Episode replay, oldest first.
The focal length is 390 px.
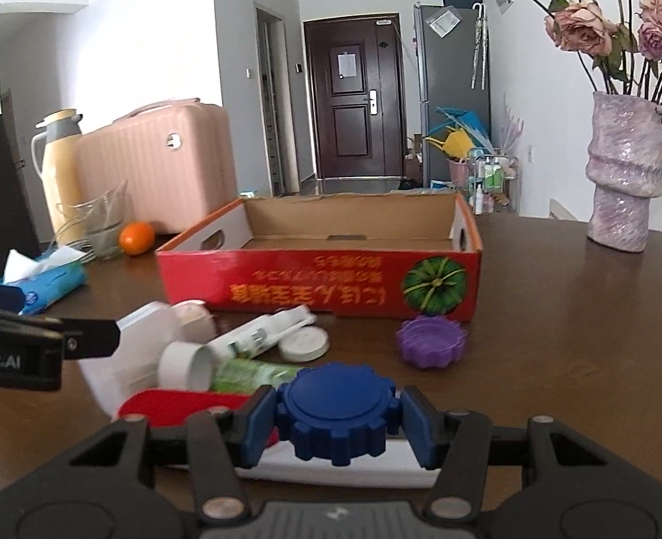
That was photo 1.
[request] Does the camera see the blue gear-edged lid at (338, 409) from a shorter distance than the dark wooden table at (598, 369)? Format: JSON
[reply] {"estimate": true}
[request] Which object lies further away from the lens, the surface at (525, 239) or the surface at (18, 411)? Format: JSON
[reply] {"estimate": "surface at (525, 239)"}
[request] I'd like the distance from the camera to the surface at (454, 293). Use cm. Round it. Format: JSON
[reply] {"estimate_cm": 33}
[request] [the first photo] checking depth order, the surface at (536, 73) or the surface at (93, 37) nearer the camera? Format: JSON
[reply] {"estimate": "surface at (536, 73)"}
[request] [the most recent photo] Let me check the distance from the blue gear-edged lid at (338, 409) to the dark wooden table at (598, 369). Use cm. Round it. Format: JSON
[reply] {"estimate_cm": 26}
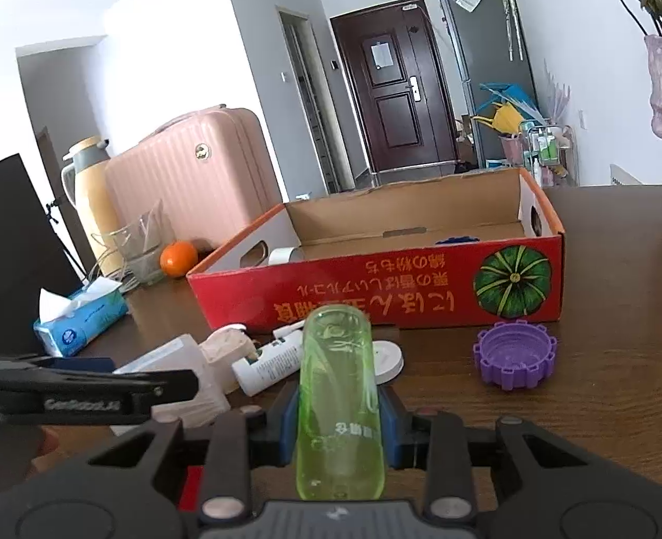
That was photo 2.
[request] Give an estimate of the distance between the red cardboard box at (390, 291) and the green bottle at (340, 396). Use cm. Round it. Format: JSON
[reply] {"estimate_cm": 18}
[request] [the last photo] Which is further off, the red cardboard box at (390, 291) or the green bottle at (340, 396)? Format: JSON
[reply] {"estimate": "red cardboard box"}
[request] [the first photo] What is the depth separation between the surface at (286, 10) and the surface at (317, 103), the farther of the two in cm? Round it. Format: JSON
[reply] {"estimate_cm": 83}
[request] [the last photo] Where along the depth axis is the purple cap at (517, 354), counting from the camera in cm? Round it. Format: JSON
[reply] {"estimate_cm": 22}
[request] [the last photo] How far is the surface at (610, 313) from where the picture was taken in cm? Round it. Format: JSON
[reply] {"estimate_cm": 24}
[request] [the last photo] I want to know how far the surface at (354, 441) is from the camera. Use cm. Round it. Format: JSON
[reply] {"estimate_cm": 11}
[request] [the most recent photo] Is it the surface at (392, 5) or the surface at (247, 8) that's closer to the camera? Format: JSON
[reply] {"estimate": "surface at (247, 8)"}
